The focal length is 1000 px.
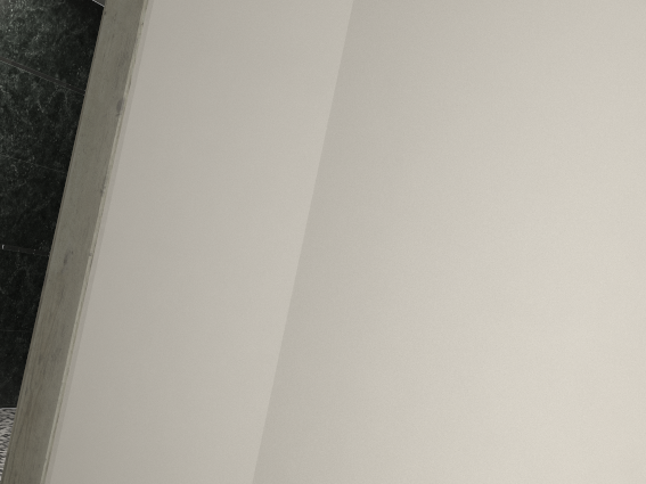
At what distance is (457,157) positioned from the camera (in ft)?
9.55

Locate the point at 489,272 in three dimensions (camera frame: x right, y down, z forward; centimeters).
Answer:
(47, 9, 280)

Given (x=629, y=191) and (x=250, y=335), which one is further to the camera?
(x=250, y=335)

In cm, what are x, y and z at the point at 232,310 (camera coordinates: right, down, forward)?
(-29, 22, 324)

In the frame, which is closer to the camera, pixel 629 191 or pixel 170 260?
pixel 629 191

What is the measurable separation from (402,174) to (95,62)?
1.27m

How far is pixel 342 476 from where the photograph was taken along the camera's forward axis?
2.97 metres

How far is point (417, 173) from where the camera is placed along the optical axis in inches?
117

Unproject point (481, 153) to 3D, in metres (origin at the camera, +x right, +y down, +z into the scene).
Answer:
(0.46, -0.26, 2.87)

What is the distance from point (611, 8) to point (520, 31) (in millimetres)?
271

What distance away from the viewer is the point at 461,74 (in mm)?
2944

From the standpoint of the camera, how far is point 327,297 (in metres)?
3.09

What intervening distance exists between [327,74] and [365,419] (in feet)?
3.61

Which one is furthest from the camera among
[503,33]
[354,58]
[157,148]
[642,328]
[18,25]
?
[18,25]

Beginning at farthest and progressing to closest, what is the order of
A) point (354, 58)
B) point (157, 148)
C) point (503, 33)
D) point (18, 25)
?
point (18, 25), point (157, 148), point (354, 58), point (503, 33)

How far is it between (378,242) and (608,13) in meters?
0.94

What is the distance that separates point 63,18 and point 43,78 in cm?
42

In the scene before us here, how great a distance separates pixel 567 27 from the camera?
278 cm

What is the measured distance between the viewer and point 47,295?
11.7 ft

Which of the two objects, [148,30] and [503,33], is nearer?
[503,33]

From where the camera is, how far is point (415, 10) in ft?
10.1

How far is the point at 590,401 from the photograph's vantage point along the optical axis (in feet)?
8.48

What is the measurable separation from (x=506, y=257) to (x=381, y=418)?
61 centimetres
